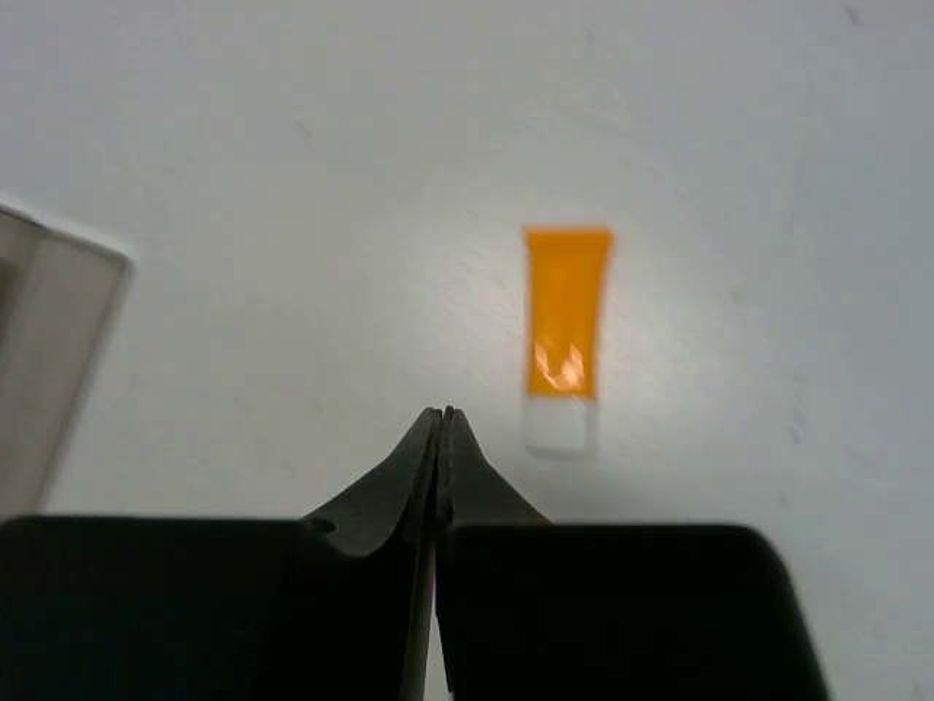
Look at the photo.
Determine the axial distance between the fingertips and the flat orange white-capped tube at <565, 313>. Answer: 12.4cm
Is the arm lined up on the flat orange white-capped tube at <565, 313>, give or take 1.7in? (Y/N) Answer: N
